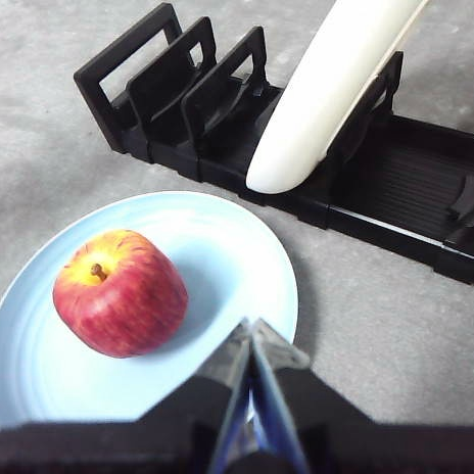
distance between the apple located at (120, 292) and the blue plate located at (225, 255): 10.0 cm.
the apple located at (120, 292) width, estimated: 7.4 cm.
farther of the blue plate located at (225, 255) and the apple located at (120, 292): The blue plate.
